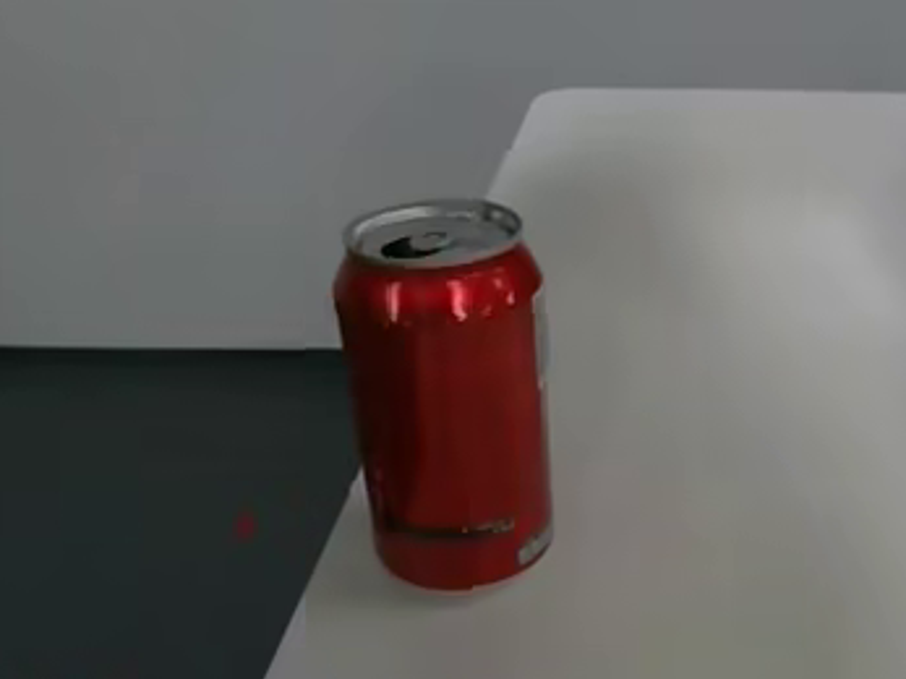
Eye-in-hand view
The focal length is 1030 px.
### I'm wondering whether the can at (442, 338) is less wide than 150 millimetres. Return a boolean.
true

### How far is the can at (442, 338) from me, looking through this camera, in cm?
roughly 30.2 centimetres

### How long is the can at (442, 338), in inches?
roughly 5.1 inches

